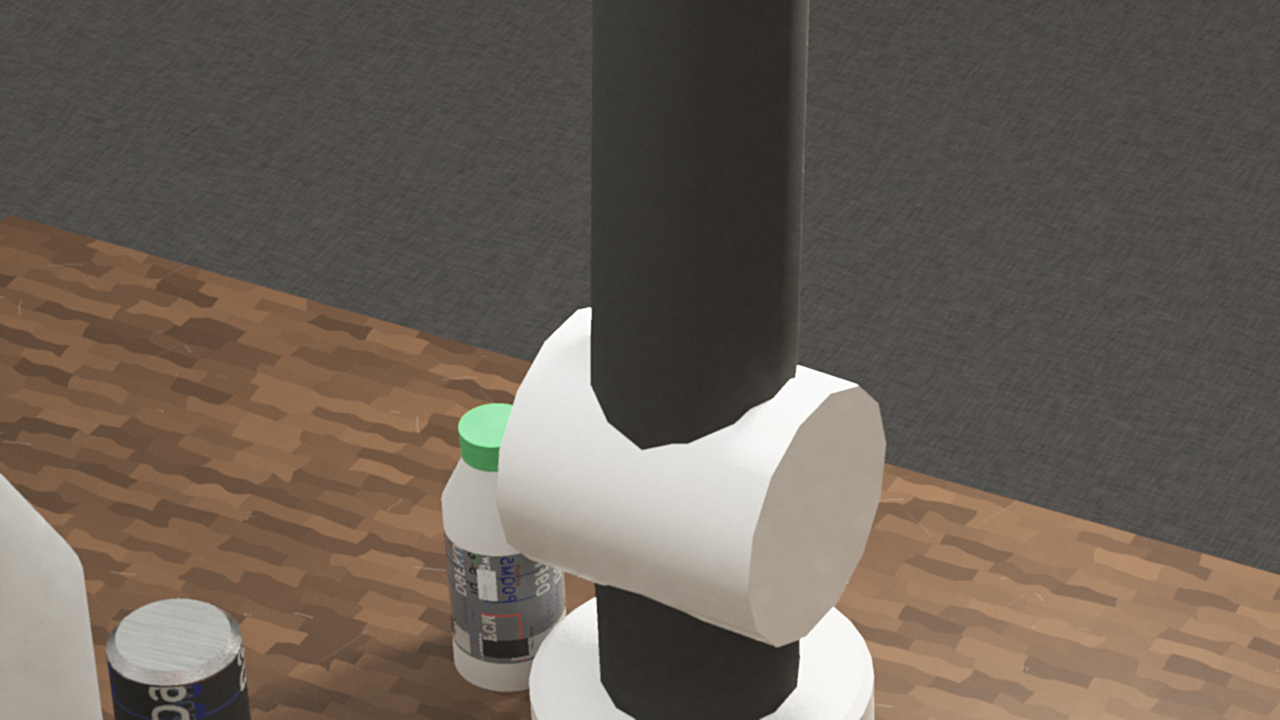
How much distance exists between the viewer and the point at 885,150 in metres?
4.01

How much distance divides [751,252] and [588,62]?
84.09 inches

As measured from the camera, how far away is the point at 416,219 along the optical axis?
3.96m

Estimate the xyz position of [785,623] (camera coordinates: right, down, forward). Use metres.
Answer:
(0.058, 0.105, 2.074)

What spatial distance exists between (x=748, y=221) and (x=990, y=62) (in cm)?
213.0

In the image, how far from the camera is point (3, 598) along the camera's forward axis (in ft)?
6.12

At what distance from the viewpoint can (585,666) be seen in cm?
216.2

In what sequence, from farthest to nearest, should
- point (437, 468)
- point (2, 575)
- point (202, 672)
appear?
point (437, 468) → point (202, 672) → point (2, 575)

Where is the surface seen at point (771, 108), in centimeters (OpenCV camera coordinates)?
(5.0, -9.5, 197.7)

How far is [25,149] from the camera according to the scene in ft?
13.32

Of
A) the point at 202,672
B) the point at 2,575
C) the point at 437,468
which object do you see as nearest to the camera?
the point at 2,575

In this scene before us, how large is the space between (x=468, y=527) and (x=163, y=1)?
6.976 feet

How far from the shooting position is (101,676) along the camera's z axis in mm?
2226

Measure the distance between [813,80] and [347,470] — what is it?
1.80m

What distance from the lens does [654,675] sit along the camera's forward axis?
2111 mm

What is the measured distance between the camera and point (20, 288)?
2.47 meters

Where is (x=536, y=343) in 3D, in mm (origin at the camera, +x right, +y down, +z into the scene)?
(-76, -12, 3820)

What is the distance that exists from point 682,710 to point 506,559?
0.346ft

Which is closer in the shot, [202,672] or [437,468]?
[202,672]

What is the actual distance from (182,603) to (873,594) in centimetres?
34.6

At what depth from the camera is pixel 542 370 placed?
2.08 m

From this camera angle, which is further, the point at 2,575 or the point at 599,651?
the point at 599,651

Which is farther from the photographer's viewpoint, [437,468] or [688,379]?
[437,468]
